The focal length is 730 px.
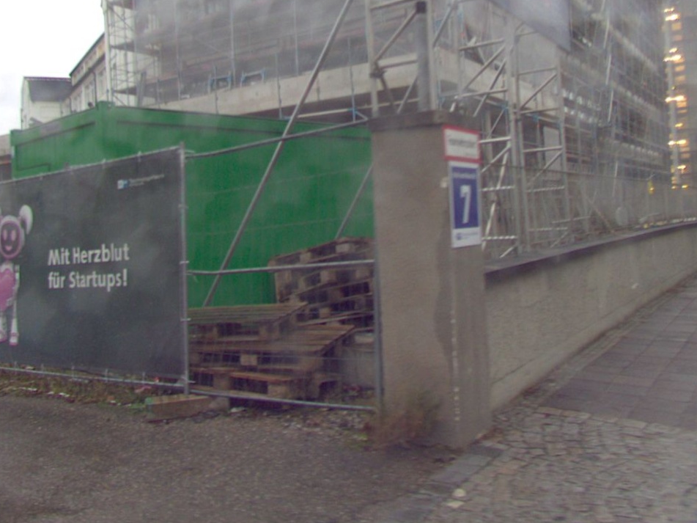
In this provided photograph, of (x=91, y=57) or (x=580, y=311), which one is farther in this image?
(x=91, y=57)

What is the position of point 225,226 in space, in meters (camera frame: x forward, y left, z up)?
(8.84, 1.52, 0.42)

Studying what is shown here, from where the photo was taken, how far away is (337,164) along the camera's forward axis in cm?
1042

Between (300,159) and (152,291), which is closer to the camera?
(152,291)

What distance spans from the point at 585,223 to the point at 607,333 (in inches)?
45.1

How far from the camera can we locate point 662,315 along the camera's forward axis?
9621 mm

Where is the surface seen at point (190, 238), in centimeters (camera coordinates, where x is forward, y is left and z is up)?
(555, 121, 17)

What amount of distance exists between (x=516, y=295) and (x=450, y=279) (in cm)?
132

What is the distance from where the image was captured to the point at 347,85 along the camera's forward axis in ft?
71.6

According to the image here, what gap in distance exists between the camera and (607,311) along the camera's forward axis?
26.0 feet

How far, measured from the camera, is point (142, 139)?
8.00 metres

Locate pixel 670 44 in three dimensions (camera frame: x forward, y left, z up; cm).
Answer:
(6888, -2972, 1961)

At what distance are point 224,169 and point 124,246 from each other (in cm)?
309

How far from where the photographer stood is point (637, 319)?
9.29 m

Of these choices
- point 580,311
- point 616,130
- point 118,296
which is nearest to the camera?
point 118,296

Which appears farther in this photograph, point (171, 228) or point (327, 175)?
point (327, 175)

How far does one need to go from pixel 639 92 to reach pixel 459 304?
183 feet

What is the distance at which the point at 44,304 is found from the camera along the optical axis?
258 inches

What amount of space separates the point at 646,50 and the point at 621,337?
194ft

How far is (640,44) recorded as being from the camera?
57436mm

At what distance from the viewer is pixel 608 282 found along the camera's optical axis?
26.4 feet

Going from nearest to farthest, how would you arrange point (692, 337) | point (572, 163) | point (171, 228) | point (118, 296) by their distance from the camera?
point (171, 228) → point (118, 296) → point (692, 337) → point (572, 163)

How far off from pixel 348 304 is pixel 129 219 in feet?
7.64
